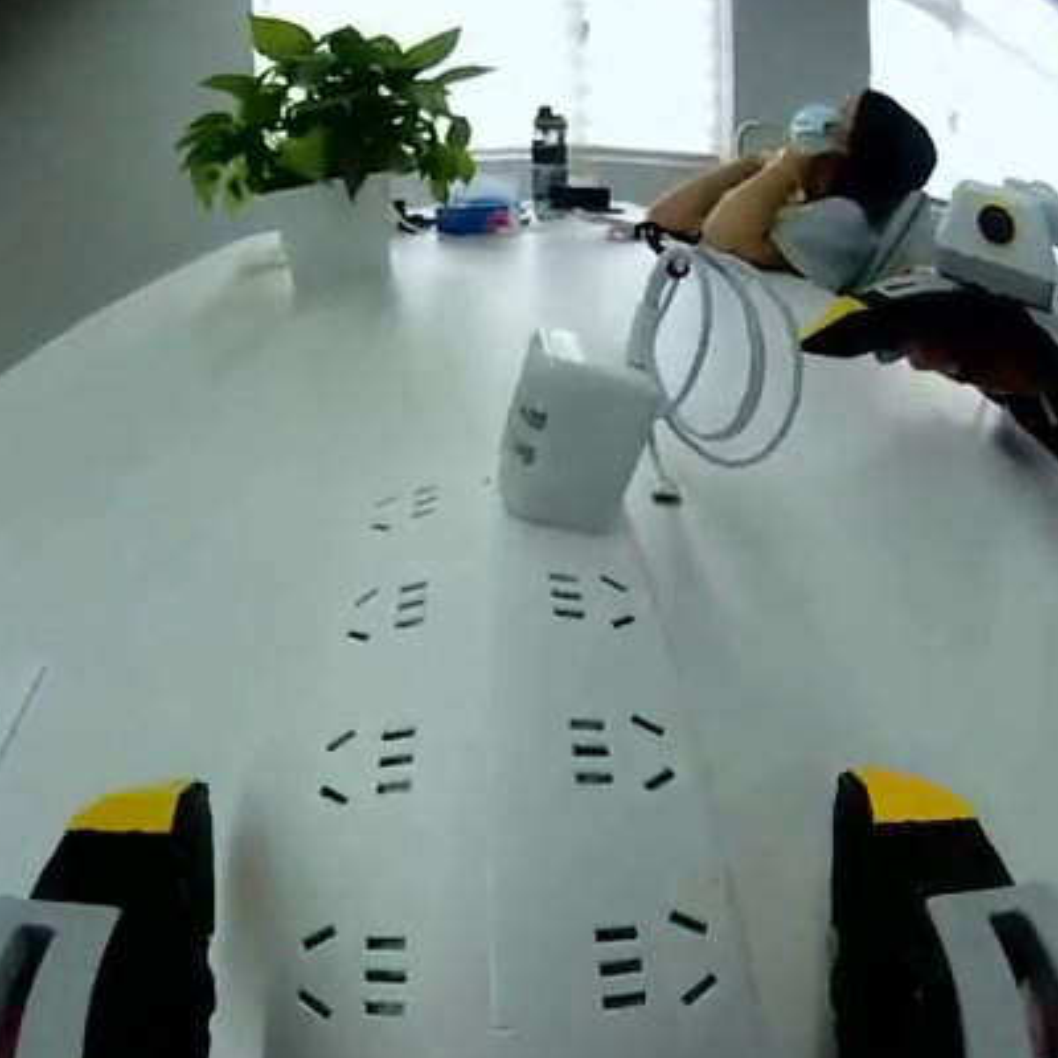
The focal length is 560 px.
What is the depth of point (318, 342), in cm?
40.7
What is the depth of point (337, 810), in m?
0.100
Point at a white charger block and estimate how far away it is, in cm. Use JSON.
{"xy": [577, 429], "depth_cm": 14.9}
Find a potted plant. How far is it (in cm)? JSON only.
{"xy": [347, 112], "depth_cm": 45.1}
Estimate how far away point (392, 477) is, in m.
0.245
